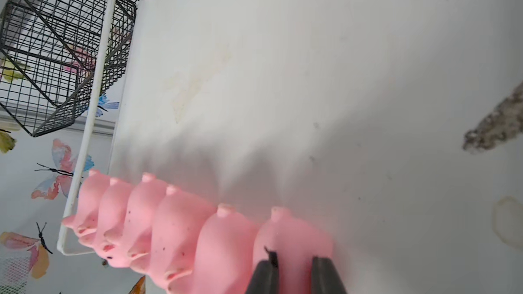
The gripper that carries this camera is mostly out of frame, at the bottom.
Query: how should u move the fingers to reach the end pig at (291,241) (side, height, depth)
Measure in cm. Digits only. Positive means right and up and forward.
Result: 0.1, 0.9, 0.6
